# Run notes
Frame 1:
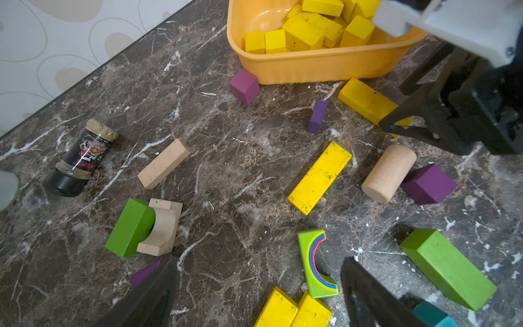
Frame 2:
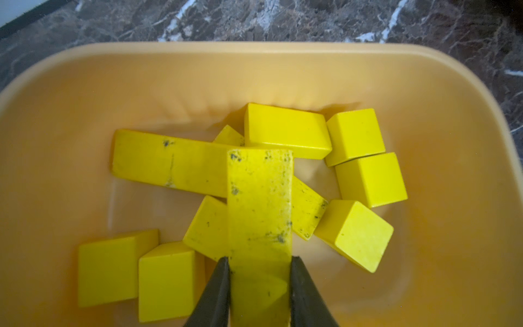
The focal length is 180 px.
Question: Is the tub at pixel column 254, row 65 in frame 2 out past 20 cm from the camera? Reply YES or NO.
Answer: NO

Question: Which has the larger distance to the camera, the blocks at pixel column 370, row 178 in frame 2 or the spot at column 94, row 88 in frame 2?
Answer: the blocks at pixel column 370, row 178 in frame 2

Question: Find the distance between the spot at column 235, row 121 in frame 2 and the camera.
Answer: ~13.8 cm

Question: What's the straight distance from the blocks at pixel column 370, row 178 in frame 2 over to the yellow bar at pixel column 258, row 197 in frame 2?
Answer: ~8.2 cm

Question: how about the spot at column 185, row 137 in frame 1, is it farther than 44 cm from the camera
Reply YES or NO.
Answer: NO

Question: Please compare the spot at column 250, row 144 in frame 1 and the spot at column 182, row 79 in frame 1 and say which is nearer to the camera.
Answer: the spot at column 250, row 144 in frame 1

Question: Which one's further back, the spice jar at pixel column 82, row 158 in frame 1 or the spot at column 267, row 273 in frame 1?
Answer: the spice jar at pixel column 82, row 158 in frame 1

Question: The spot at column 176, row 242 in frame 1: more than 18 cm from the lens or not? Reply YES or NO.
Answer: YES

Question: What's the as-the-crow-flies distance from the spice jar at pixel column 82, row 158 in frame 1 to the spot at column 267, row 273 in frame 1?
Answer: ~29.4 cm

